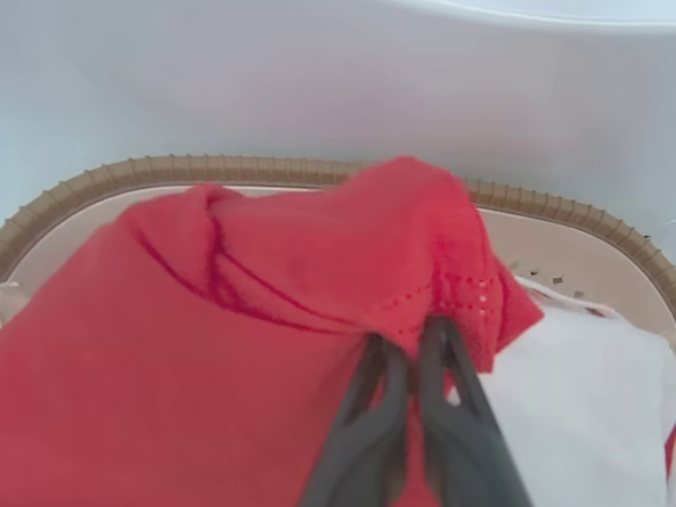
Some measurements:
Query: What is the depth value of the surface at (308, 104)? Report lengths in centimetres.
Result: Its depth is about 21.7 centimetres.
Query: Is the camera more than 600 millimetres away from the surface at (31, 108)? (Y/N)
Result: N
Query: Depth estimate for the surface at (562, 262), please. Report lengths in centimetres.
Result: Looks like 24.2 centimetres.
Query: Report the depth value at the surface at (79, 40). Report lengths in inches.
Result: It's 7.7 inches away.
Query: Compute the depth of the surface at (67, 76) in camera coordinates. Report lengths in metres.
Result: 0.212 metres or so.
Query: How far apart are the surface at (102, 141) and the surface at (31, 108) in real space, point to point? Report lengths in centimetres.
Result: roughly 2.8 centimetres
